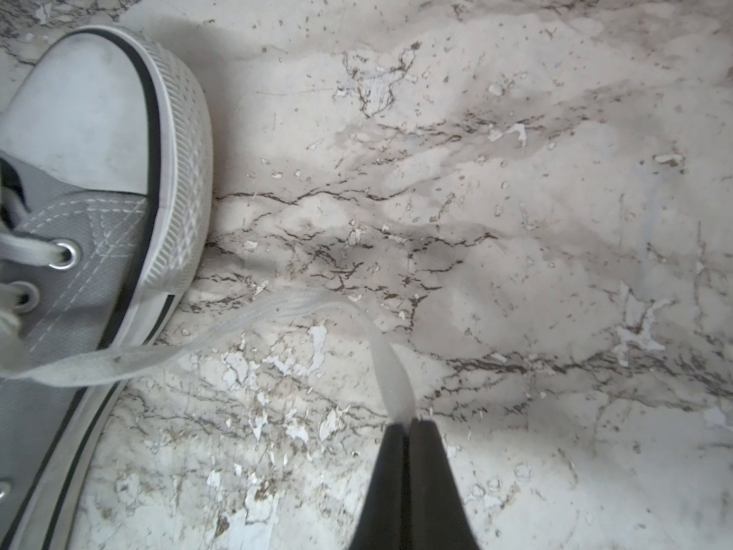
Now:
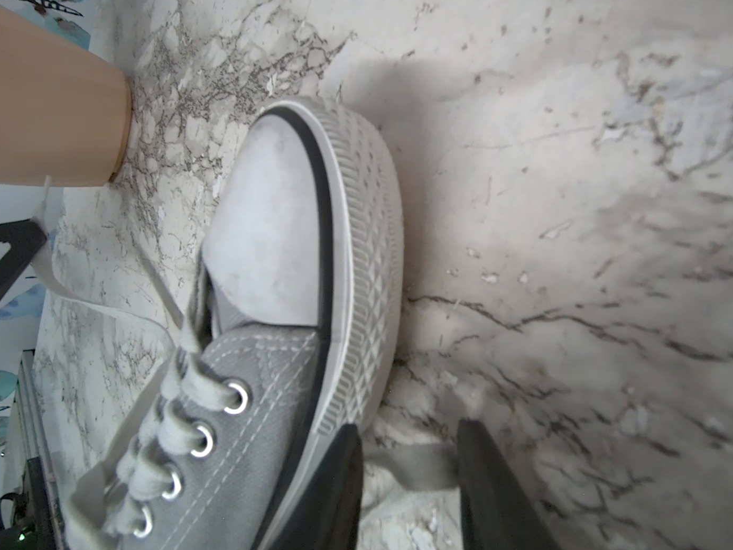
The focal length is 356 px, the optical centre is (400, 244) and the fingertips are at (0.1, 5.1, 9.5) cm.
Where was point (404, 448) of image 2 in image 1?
[217, 304]
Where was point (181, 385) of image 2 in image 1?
out of view
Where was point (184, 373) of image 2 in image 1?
out of view
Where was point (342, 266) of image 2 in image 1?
[168, 152]
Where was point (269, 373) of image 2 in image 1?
[100, 231]
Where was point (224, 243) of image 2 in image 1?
[38, 132]
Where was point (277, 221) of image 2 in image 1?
[107, 113]
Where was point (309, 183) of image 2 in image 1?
[138, 88]
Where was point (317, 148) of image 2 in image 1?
[144, 64]
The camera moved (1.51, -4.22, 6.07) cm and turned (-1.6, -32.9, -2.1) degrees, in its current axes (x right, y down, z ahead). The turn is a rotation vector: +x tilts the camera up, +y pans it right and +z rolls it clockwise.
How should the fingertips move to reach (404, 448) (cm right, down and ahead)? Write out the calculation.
Same point in image 1: (217, 304)
Lens distortion: small
With the camera's turn undone = (217, 304) rotated by (1.6, 32.9, 2.1) degrees = (434, 285)
Shift in y = 285 - 448 = -163 px
Pixels from centre = 285 - 244 = 41 px
Depth = (focal length · move down - pixels from centre · move ahead) / shift = (356 · (-4.22) - 41 · 6.07) / (-163) = (-1502.32 - 248.87) / (-163) = -1751.19 / (-163) = 10.7 cm
Right of the camera ≈ 0.1 cm
Down from the camera ≈ 5.7 cm
From the fingertips = (right, down, depth) - fingertips = (0.1, 5.7, 10.7) - (0.1, 5.1, 9.5) = (0.0, 0.6, 1.2) cm
Between the fingers? maybe
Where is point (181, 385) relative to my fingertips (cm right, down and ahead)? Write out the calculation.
Same point in image 1: out of view, so can't triangulate
Depth by eye ≈ 10.8 cm
Right of the camera ≈ -6.7 cm
Down from the camera ≈ 4.0 cm
From the fingertips = (right, down, depth) - fingertips = (-6.7, 4.0, 10.8) - (0.1, 5.1, 9.5) = (-6.8, -1.1, 1.3) cm
Between the fingers? no
